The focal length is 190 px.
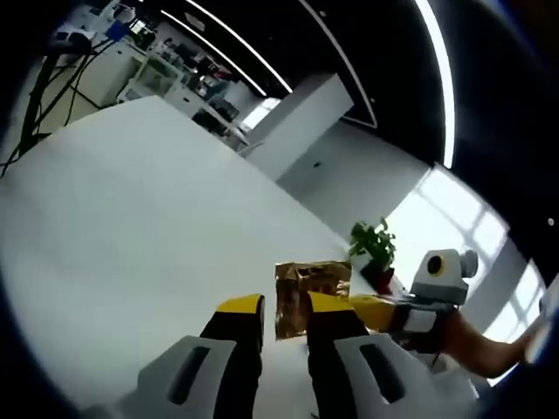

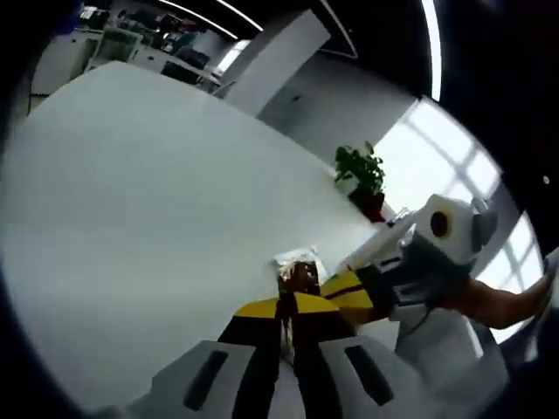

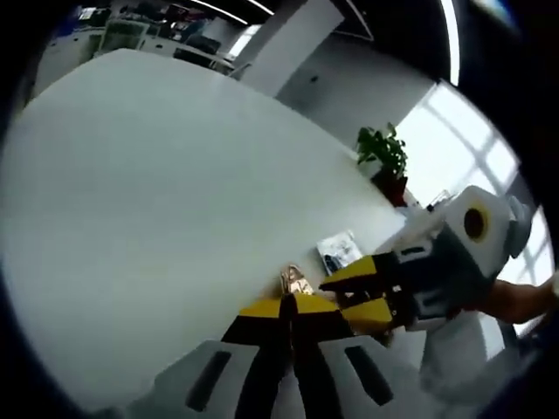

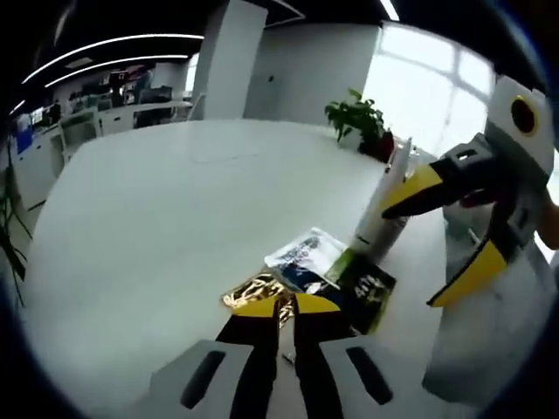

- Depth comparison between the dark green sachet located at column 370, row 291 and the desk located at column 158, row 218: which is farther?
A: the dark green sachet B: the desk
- B: the desk
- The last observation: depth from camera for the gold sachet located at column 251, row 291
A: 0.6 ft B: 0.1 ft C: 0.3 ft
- A: 0.6 ft
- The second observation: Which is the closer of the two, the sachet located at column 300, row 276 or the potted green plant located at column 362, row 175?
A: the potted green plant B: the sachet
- B: the sachet
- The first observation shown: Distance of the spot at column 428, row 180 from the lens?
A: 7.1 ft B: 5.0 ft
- A: 7.1 ft
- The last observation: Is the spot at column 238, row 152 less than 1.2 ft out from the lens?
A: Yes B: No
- B: No
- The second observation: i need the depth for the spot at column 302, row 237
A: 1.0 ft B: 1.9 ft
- A: 1.0 ft
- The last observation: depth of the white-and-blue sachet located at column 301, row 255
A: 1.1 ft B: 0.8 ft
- B: 0.8 ft
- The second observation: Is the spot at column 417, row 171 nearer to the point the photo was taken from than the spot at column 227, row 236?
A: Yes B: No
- B: No
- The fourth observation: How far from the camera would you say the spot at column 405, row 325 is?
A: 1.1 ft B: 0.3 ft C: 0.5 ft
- C: 0.5 ft
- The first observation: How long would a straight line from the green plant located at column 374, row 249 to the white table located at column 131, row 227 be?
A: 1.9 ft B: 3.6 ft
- B: 3.6 ft
